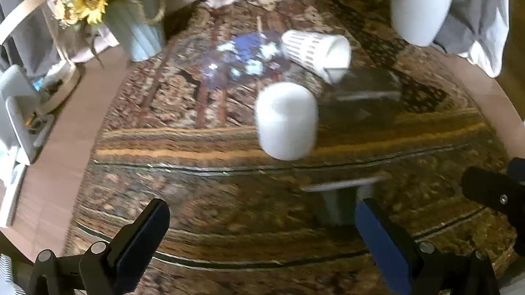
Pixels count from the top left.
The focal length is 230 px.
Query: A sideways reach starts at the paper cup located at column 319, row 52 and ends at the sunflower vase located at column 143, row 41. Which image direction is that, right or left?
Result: Left.
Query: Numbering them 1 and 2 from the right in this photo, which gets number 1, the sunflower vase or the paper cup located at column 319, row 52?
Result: The paper cup.
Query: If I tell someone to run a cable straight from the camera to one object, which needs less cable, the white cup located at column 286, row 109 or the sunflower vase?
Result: The white cup.
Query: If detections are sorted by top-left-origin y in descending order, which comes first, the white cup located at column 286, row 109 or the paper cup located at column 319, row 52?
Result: The white cup.
